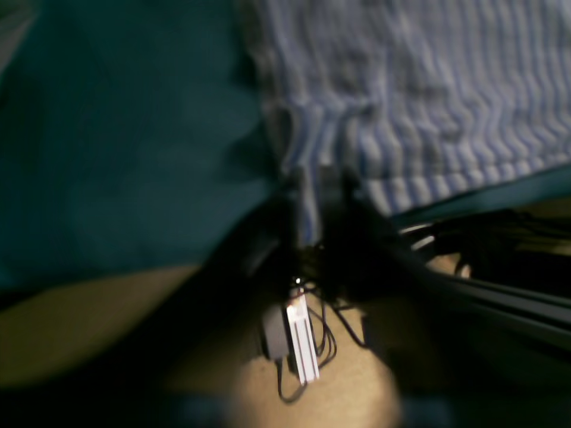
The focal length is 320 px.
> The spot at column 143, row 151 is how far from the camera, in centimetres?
Its depth is about 19.3 cm.
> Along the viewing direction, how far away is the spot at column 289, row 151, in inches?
Approximately 8.1 in.
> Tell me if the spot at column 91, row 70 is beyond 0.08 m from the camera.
Yes.
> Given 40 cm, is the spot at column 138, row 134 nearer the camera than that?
Yes.
